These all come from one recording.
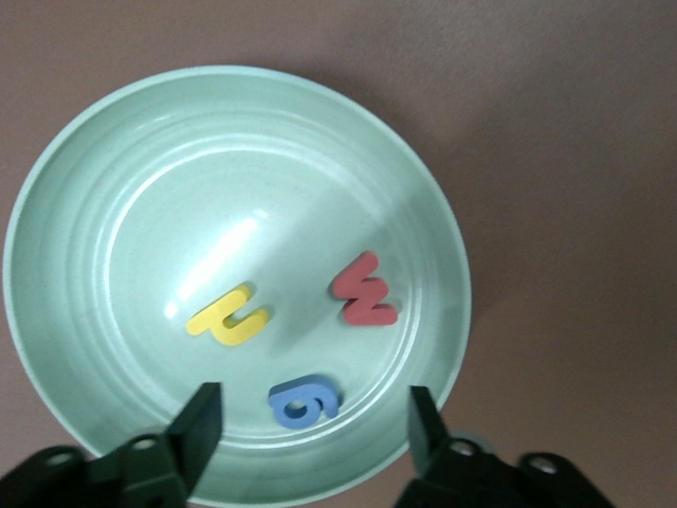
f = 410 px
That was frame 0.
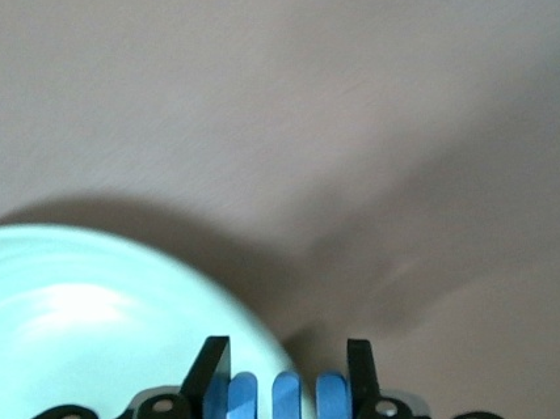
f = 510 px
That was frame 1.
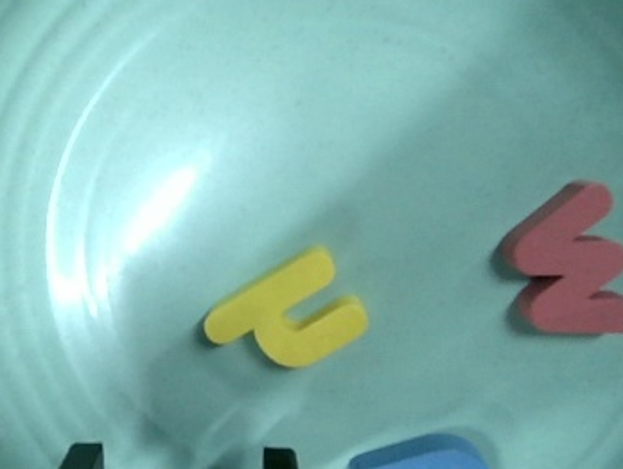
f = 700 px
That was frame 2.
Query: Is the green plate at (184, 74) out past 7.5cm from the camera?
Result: yes
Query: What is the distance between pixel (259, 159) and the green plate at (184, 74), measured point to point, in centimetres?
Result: Somewhere around 2.6cm.
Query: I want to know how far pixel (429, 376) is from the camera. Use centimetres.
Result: The depth is 17.6cm.
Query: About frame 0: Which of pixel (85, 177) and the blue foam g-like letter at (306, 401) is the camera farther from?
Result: I'd go with the blue foam g-like letter at (306, 401).
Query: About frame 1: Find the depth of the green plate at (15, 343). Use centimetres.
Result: Roughly 22.2cm from the viewpoint.
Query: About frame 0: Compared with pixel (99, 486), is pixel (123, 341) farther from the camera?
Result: yes
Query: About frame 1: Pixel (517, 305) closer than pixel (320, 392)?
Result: no
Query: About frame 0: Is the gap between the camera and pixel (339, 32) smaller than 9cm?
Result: no
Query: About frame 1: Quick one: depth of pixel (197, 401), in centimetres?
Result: That's 12.7cm.
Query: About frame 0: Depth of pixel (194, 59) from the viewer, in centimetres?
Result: It's roughly 17.8cm from the lens.
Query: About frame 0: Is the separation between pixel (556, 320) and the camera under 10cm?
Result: no
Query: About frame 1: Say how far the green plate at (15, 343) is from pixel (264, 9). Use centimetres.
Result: Around 17.0cm, point to point.
